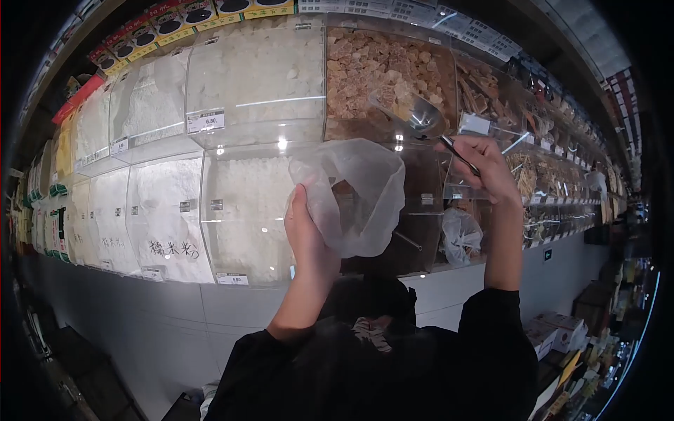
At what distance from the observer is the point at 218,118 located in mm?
398

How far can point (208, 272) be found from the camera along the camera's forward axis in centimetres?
54.8

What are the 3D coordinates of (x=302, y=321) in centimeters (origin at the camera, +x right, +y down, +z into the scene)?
(-5.0, 16.4, 30.6)

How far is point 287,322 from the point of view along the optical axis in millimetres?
310

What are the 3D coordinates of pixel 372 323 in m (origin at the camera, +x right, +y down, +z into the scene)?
(0.069, 0.195, 0.354)

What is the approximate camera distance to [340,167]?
41.0 centimetres

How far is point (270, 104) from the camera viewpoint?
0.449 meters

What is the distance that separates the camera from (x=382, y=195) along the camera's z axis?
1.209 feet

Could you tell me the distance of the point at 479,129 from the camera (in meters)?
0.457

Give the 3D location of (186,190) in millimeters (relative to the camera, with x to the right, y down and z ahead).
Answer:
(-432, -73, 523)

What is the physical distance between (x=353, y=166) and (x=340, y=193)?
0.160 m

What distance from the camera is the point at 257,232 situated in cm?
62.3

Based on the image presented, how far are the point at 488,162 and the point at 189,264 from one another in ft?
2.428

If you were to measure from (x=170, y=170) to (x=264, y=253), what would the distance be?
1.324ft

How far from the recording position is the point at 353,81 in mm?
444

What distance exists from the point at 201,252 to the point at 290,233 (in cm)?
41.9

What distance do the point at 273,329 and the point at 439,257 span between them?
0.673 meters
